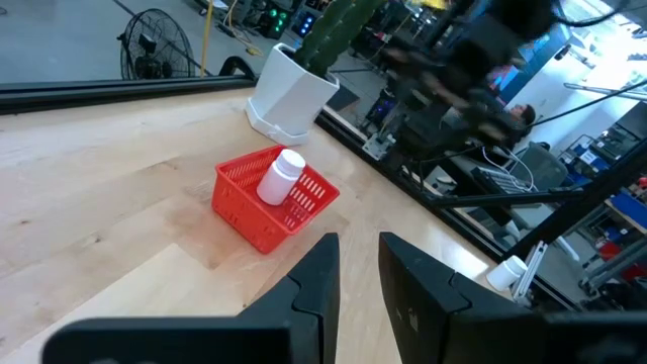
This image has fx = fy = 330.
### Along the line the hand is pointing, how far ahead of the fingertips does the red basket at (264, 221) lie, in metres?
around 0.221 m

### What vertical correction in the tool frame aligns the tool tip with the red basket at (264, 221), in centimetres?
10.2 cm down

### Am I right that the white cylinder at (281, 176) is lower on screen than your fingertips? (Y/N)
N

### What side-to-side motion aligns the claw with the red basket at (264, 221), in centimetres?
7.7 cm to the left

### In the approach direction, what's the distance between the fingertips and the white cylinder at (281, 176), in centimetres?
around 29.9 cm

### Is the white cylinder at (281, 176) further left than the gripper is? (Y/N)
Y

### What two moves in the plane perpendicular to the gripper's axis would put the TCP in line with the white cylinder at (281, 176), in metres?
0.068 m to the left, 0.076 m down

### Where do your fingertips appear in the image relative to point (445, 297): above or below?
above

